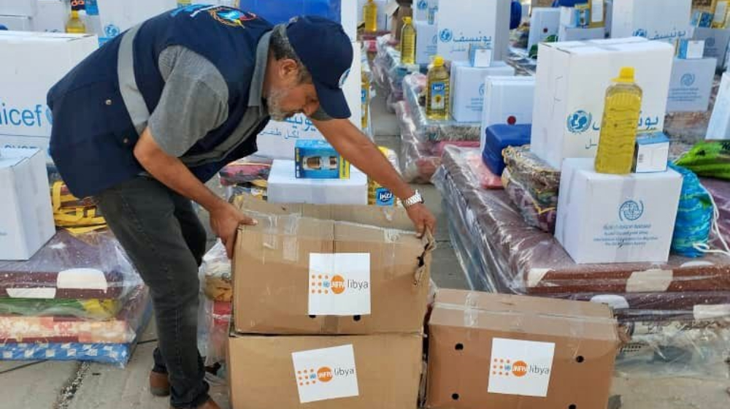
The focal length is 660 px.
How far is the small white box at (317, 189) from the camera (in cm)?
201.6
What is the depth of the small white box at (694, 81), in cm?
383.4
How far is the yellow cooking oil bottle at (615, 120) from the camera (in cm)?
192.2
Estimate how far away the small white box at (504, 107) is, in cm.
288.1
